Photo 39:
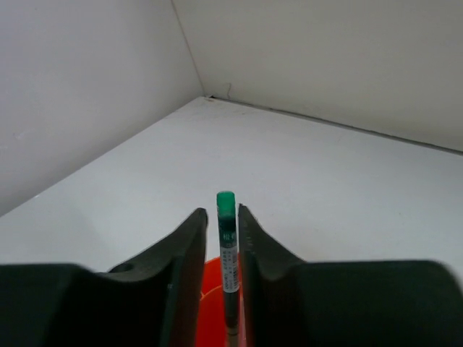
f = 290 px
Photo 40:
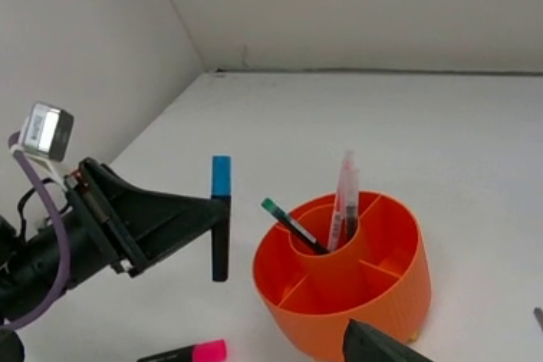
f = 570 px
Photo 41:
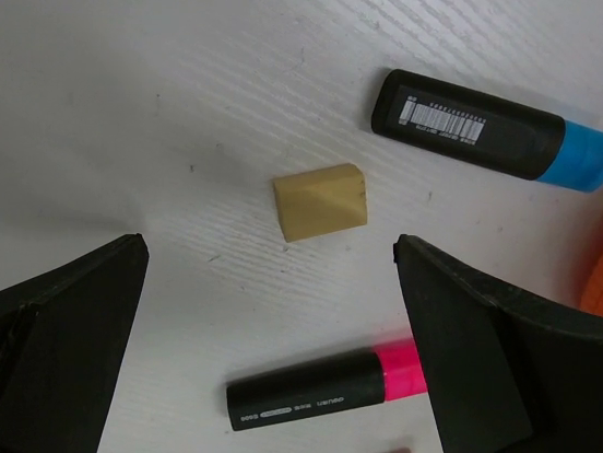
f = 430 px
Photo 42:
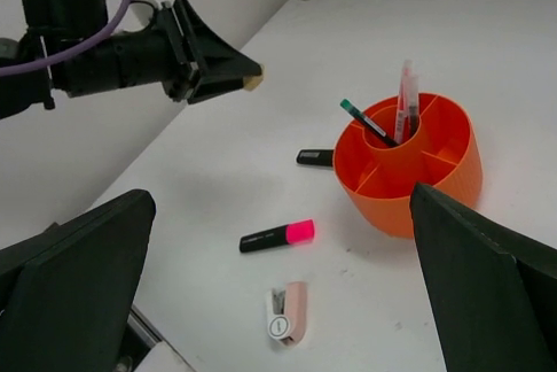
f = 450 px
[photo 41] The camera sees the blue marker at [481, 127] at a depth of 0.15 meters.
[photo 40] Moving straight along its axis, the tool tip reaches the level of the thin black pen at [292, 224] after 0.26 meters.
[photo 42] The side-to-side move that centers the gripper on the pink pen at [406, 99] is 0.12 meters to the right.
